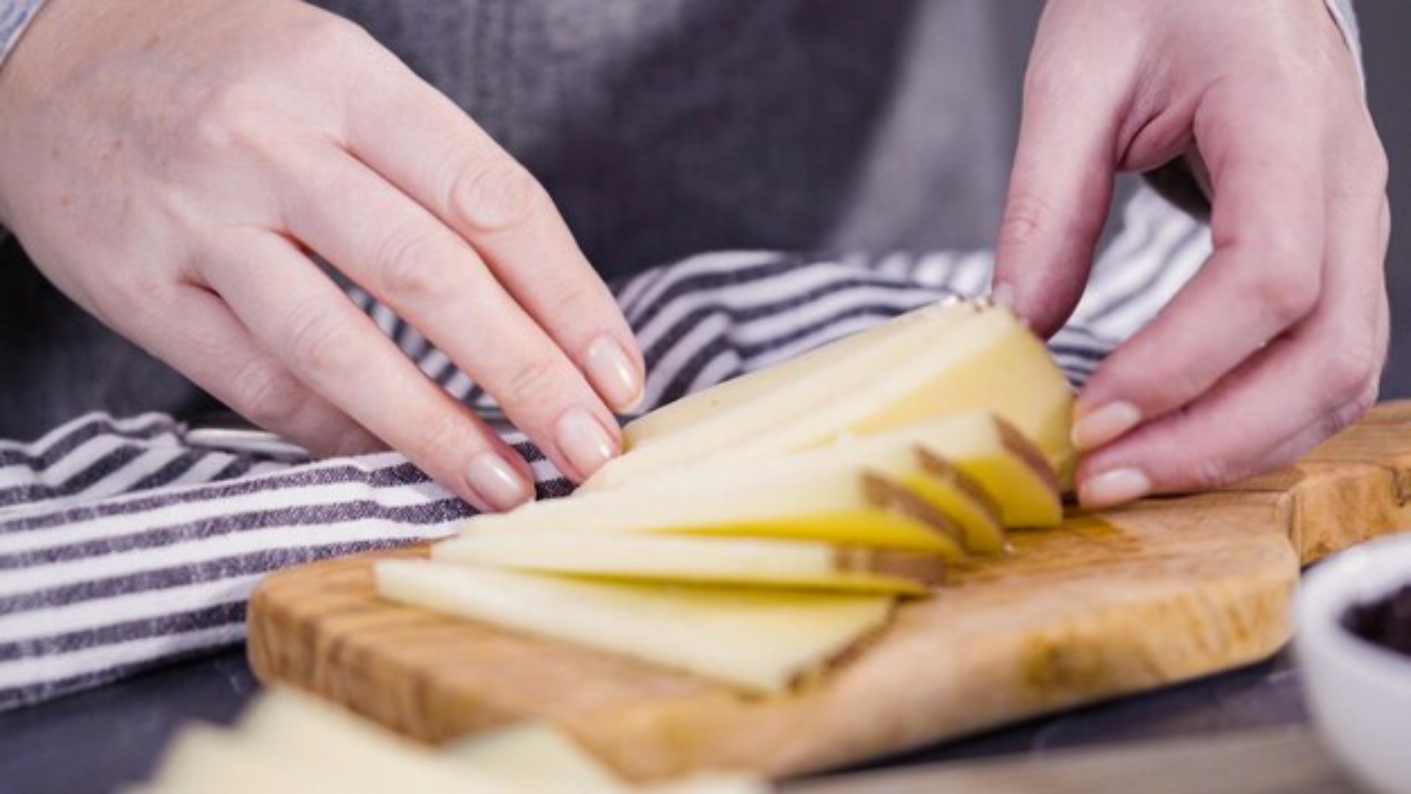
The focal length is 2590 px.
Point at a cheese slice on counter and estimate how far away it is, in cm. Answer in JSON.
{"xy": [654, 619], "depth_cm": 49.5}
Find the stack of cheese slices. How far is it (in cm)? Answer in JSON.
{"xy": [776, 504], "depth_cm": 50.6}
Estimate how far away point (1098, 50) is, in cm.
61.7
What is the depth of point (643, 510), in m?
0.524
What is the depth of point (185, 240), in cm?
60.1
